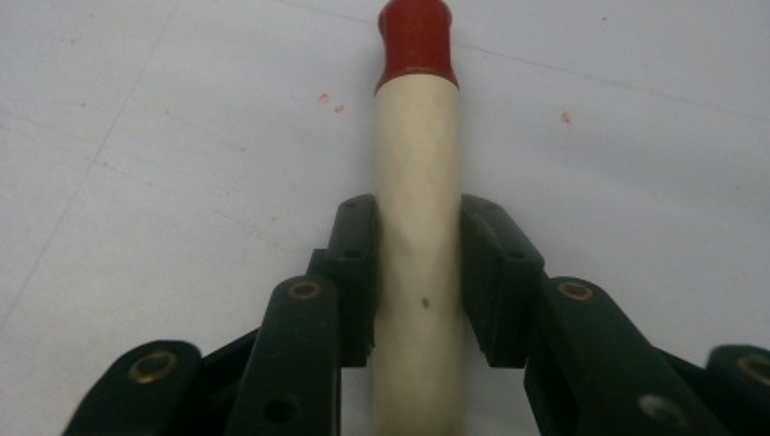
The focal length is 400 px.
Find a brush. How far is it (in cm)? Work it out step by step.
Position in the image: (418, 226)
Opposite edges: (380, 217), (458, 217)
Size in pixels = 458 − 380 = 78 px
Real size ≈ 1.8 cm
Depth = focal length × real size ÷ size in pixels = 400 × 1.8 ÷ 78 = 9.2 cm
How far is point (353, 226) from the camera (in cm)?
8.6
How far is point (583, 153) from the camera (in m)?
0.121
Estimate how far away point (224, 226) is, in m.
0.114
